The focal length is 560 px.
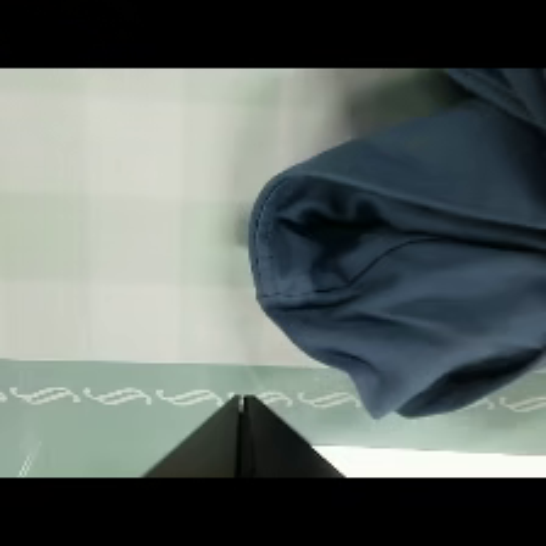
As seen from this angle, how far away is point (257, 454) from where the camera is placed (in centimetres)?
15.5

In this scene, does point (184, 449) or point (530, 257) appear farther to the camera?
point (530, 257)

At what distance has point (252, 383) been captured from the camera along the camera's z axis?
0.30 m

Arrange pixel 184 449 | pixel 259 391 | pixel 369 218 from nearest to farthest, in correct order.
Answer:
pixel 184 449 < pixel 369 218 < pixel 259 391

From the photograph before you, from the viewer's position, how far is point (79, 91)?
0.24 m

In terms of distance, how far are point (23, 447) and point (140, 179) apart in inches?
6.23

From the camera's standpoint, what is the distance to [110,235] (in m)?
0.26

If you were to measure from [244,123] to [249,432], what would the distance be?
0.471ft

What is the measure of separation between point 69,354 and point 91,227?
0.221ft

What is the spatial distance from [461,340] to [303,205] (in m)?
0.09

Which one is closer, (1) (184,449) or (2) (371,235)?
(1) (184,449)

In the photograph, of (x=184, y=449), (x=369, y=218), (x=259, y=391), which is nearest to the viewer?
(x=184, y=449)

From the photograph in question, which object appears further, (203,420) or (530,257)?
(203,420)

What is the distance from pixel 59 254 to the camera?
0.864ft

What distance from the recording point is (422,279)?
231 mm

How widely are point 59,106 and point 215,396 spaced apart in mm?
160

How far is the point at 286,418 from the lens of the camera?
30.7 centimetres

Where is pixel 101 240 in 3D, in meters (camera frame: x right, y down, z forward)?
(-0.064, -0.030, 0.262)

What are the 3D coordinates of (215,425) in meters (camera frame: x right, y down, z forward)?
(-0.006, 0.036, 0.165)

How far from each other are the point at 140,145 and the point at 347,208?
9.6 centimetres

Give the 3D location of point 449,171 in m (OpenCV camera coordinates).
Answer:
(0.083, -0.052, 0.219)

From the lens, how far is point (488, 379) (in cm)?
25.3

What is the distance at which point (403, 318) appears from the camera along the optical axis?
0.773ft
